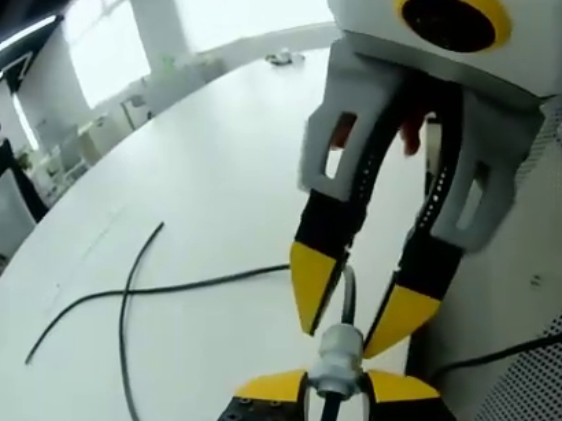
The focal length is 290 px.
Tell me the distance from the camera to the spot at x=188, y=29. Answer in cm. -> 226 centimeters
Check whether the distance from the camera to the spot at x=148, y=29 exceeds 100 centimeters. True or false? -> True
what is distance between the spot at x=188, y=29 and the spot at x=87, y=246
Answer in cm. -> 255 centimeters
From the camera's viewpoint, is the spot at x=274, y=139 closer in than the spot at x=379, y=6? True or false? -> False
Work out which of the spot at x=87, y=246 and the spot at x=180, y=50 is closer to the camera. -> The spot at x=87, y=246
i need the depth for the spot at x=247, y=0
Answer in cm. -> 198 centimeters
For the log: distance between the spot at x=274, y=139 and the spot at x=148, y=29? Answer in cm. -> 274 centimeters
